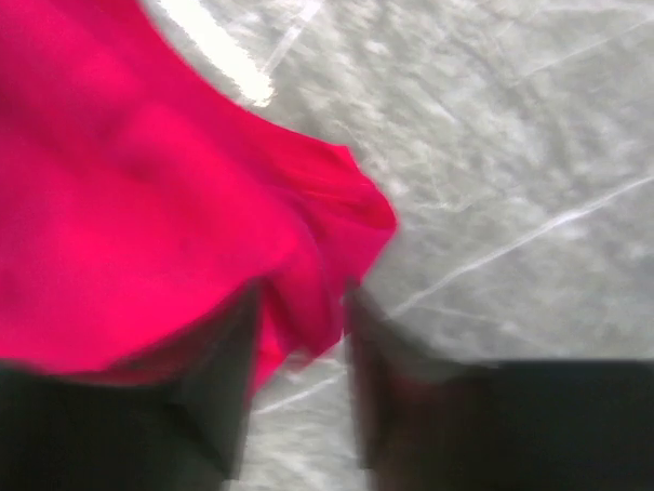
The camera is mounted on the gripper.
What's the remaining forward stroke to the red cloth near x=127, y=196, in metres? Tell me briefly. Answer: Around 0.063 m to go.
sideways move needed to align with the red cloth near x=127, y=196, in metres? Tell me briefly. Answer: Something like 0.087 m left.
